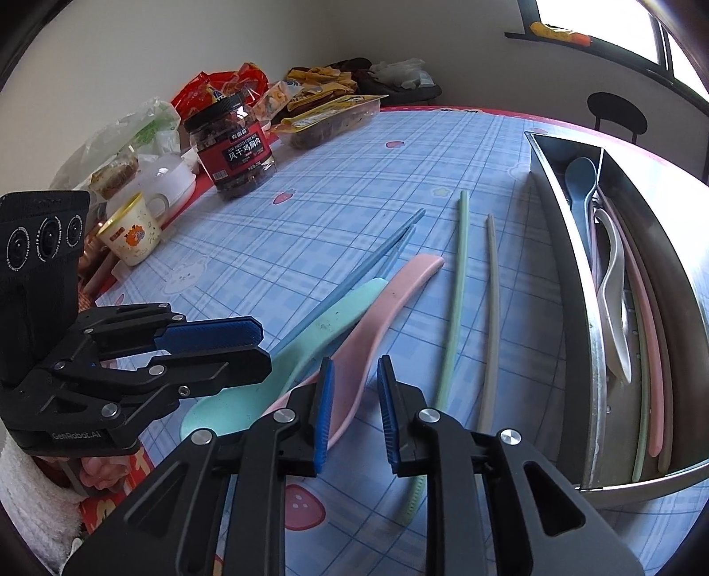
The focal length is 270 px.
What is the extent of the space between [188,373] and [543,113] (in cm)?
126.7

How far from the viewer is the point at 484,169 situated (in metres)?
0.228

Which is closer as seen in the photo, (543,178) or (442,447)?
(442,447)

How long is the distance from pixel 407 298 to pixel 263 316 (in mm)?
97

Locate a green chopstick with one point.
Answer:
(457, 288)

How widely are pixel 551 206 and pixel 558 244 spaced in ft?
0.099

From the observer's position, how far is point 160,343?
0.117 meters

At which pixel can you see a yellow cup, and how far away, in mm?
(131,230), 283 mm

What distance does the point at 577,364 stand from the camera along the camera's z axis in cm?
8.4

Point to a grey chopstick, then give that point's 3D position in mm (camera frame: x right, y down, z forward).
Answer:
(494, 319), at (74, 13, 130)

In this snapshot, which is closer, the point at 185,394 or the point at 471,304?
the point at 185,394

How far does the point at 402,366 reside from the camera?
13.1 cm

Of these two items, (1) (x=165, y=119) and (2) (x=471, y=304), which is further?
(1) (x=165, y=119)

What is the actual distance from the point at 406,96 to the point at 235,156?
789mm

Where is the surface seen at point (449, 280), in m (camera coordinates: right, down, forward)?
(0.058, -0.009, 0.157)

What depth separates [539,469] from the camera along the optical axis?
0.049 metres

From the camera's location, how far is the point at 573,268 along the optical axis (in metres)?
0.099

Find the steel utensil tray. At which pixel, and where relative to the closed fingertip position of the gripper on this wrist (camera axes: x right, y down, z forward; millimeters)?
[572,283], offset (106, -42, -28)

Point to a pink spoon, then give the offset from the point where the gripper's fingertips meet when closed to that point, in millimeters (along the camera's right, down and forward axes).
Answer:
[381, 310], offset (14, -29, 9)

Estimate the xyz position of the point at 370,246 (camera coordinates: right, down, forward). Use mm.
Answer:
(13, -35, 195)

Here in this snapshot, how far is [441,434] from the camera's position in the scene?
6.8 cm

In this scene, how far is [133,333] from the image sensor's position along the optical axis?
0.114 metres
